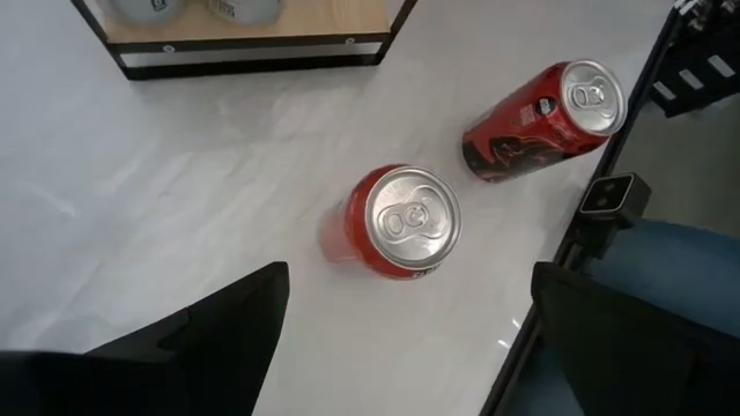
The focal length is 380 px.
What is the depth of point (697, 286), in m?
0.500
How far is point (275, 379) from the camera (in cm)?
27.6
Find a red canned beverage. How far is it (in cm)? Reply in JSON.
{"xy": [561, 114], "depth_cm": 23.5}
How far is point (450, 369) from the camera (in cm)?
31.6
